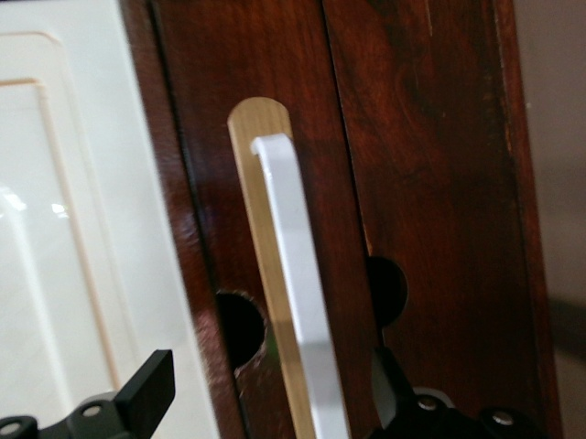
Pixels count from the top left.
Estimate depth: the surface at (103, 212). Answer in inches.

The estimated depth of the surface at (103, 212) from the camera is 6.3 in.

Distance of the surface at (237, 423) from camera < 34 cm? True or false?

True

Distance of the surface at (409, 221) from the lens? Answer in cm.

The estimated depth of the surface at (409, 221) from the camera is 18.6 cm.

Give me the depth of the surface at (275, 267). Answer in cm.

The camera sees the surface at (275, 267) at a depth of 17.3 cm.

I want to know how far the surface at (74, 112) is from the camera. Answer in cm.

Measured from the camera, the surface at (74, 112) is 15.5 cm away.

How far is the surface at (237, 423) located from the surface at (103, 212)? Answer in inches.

A straight line from the surface at (237, 423) to the surface at (103, 212) would be 4.9 in long.

